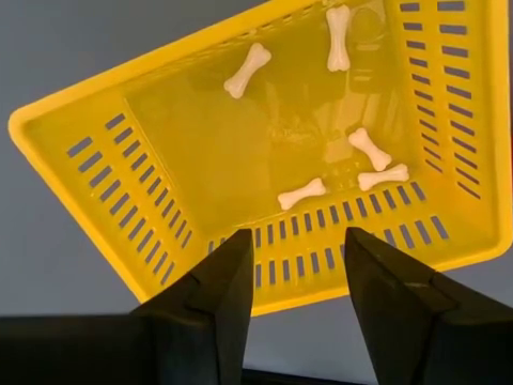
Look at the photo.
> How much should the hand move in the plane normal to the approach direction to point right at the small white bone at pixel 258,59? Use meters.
Left: 0.015 meters, then up: 0.056 meters
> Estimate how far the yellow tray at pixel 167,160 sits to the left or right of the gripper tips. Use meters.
Left: 0.061 meters
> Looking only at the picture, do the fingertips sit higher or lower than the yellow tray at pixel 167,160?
Lower
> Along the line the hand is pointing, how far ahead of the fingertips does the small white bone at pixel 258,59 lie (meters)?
0.063 meters
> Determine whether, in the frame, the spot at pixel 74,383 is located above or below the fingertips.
Below
